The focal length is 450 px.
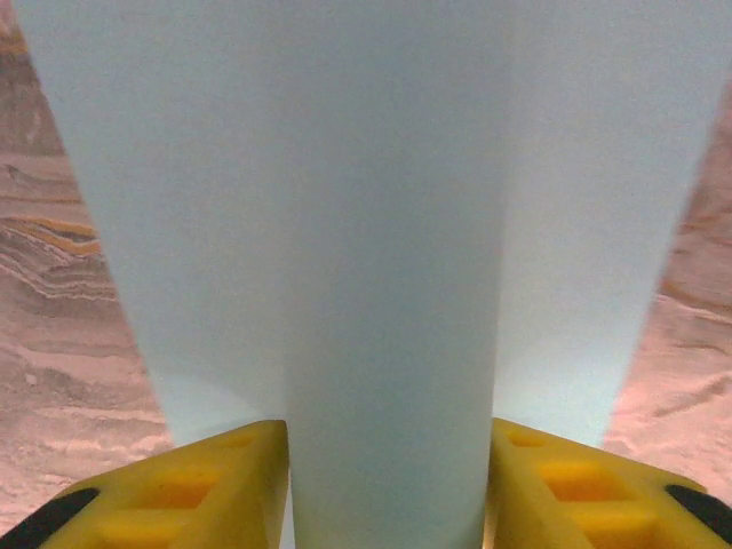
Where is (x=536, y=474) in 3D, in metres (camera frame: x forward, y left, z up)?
(0.067, -0.025, -0.030)

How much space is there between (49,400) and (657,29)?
16.6 centimetres

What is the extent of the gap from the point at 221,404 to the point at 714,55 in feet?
0.464

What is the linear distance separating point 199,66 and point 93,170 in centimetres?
3.2

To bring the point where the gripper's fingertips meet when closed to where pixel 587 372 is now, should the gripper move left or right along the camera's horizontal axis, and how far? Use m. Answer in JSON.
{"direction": "right", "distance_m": 0.058}

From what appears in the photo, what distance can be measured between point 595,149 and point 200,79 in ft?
0.286

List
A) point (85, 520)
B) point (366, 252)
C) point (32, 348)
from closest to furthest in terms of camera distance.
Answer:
point (85, 520) < point (366, 252) < point (32, 348)

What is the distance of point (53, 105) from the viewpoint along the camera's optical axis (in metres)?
0.090

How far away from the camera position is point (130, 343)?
0.354ft

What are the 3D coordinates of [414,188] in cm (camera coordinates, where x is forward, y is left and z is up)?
(8.5, -0.8, 1.6)

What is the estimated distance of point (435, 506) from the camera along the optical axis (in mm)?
77

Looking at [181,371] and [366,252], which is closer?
[366,252]

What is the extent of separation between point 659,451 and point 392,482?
102mm

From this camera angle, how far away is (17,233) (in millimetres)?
97

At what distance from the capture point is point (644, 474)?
0.066 meters

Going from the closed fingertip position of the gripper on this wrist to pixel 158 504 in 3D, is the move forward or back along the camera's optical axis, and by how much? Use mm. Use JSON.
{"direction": "back", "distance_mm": 25}

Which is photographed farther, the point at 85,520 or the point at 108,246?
the point at 108,246

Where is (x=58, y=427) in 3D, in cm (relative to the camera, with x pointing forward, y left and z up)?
(11.4, 8.0, -3.9)

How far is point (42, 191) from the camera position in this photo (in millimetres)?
95

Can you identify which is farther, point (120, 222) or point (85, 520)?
point (120, 222)

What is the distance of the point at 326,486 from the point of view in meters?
0.080

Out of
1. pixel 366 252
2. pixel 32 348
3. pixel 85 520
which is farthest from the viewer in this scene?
pixel 32 348

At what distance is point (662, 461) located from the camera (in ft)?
0.444

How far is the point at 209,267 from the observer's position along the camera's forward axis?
0.339ft

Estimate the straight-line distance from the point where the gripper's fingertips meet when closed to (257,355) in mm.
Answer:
38

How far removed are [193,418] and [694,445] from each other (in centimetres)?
14.6

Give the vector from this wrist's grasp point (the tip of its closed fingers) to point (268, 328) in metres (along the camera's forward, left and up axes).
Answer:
(0.017, 0.027, 0.022)
